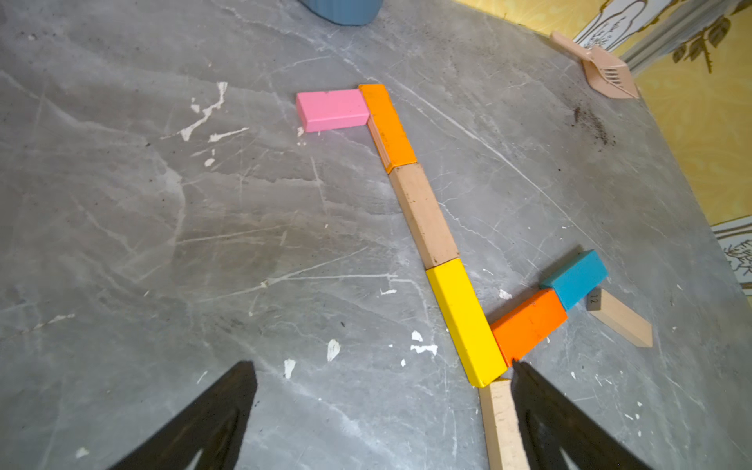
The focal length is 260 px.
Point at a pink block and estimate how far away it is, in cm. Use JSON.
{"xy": [327, 110], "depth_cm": 22.8}
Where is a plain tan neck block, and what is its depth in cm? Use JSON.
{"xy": [437, 247], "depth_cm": 22.2}
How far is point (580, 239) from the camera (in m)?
0.312
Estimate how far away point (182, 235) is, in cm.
17.3
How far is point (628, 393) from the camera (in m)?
0.263
